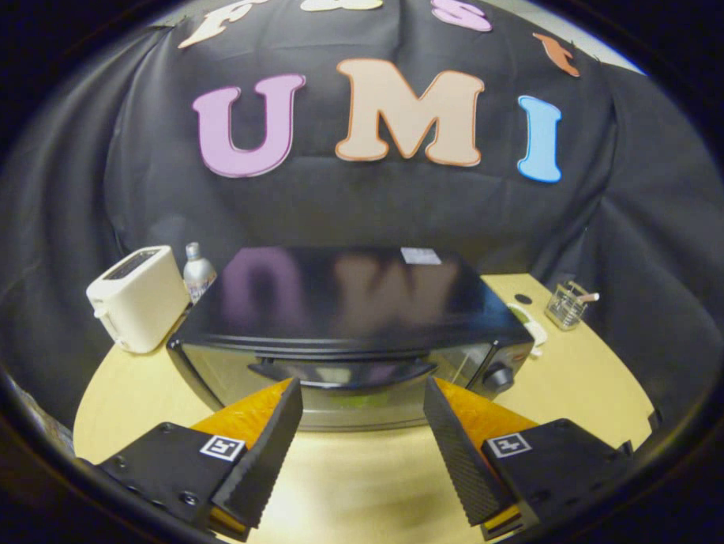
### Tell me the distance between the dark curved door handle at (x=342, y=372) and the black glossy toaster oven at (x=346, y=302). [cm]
Just about 8.1 cm.

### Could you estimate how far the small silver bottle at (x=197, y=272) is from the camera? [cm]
It's roughly 39.2 cm from the lens.

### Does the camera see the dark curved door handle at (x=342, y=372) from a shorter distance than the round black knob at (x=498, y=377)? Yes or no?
Yes

